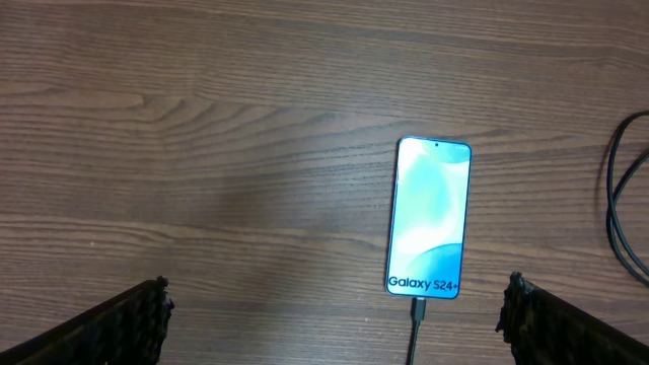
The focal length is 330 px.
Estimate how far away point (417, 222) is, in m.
0.327
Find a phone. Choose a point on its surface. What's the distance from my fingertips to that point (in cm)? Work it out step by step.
Where the fingertips would meet: pixel (321, 299), depth ≈ 9.5 cm
Phone: pixel (433, 160), depth ≈ 32.9 cm
Ahead = object depth - fingertip depth = 32.9 - 9.5 = 23.4 cm
Right of the fingertips ≈ 10.9 cm
Down from the fingertips ≈ -5.6 cm
Straight-line distance = sqrt(ahead^2 + right^2 + down^2) = sqrt(23.4^2 + 10.9^2 + (-5.6)^2) = 26.4 cm
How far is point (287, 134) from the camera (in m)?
0.327
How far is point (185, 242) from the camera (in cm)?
31.5
